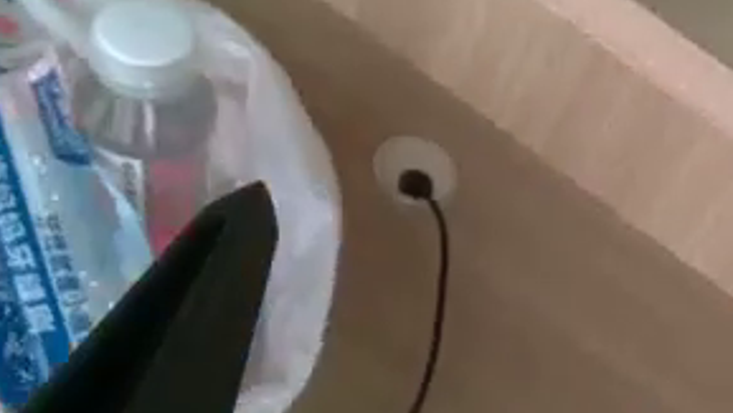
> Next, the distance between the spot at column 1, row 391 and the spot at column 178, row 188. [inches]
Close to 4.4 inches.
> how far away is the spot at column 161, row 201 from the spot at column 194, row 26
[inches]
Around 3.1 inches.
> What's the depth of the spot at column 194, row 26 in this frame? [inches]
It's 15.7 inches away.
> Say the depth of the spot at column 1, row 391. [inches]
Close to 14.0 inches.
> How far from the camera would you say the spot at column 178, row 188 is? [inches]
About 15.9 inches from the camera.
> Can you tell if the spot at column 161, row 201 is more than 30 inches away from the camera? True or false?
false
